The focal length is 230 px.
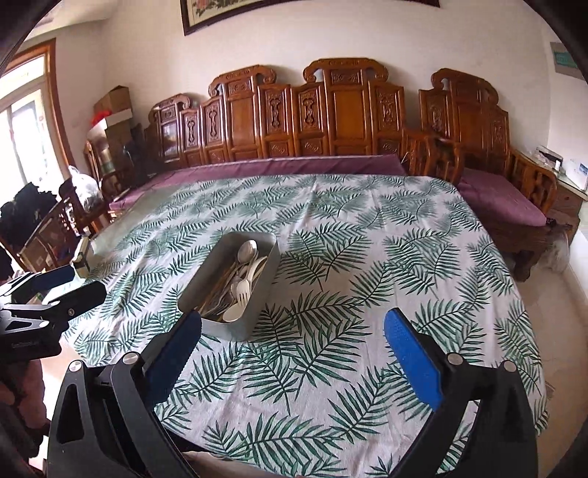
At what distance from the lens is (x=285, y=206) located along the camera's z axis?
62.0cm

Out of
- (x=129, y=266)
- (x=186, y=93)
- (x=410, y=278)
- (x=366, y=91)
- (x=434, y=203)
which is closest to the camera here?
(x=410, y=278)

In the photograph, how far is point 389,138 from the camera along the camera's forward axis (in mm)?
1153

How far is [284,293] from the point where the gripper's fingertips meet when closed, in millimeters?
259

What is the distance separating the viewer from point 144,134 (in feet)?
5.14

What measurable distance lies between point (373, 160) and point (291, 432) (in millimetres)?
1252

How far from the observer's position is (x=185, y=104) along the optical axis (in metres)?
1.37

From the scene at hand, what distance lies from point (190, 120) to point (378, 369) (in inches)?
74.10

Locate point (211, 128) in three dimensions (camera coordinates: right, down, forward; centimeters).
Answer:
(-59.2, -87.5, 142.2)

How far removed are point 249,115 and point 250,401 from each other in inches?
60.90

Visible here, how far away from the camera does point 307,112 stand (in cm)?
122.2

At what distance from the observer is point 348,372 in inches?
10.30

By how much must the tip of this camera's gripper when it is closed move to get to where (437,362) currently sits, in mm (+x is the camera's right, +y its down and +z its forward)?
(56, 8, -62)

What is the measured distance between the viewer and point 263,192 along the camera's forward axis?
0.71m

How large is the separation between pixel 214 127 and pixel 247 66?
0.51 m

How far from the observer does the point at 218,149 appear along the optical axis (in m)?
1.48

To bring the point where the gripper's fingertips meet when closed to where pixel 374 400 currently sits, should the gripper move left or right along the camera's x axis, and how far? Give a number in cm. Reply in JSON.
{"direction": "right", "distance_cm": 10.1}

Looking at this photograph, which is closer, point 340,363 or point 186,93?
point 340,363

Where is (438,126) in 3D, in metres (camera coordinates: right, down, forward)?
(0.887, -0.739, 1.018)

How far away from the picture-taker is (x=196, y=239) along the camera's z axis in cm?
55.1

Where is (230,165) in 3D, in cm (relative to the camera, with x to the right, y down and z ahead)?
(-41.0, -54.8, 139.0)

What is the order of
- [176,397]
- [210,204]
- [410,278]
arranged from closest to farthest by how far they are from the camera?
1. [176,397]
2. [410,278]
3. [210,204]

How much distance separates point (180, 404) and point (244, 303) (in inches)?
7.79

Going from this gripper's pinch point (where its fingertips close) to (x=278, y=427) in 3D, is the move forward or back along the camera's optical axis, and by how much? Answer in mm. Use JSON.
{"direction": "forward", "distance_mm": 83}

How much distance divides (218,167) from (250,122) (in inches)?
14.77

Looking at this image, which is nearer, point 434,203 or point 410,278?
point 410,278

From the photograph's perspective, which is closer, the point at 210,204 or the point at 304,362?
the point at 304,362
